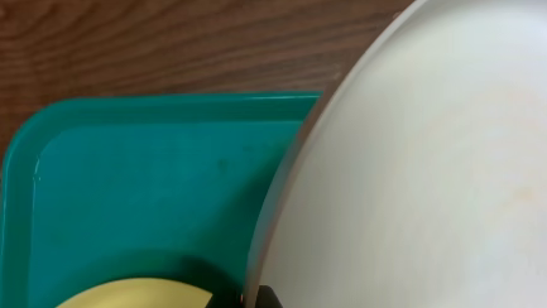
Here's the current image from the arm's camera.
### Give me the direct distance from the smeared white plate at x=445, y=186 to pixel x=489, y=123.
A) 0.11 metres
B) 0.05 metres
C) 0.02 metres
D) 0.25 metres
C) 0.02 metres

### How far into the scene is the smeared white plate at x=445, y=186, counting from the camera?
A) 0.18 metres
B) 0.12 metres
B) 0.12 metres

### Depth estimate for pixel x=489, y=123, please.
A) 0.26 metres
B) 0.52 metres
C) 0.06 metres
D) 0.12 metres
D) 0.12 metres

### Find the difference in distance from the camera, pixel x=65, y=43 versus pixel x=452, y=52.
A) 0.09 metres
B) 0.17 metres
B) 0.17 metres

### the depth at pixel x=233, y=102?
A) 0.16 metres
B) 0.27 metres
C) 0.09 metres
B) 0.27 metres

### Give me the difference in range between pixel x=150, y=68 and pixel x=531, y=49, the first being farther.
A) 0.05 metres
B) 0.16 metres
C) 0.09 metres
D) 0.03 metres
B) 0.16 metres

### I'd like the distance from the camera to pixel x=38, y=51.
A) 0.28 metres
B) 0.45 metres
A) 0.28 metres

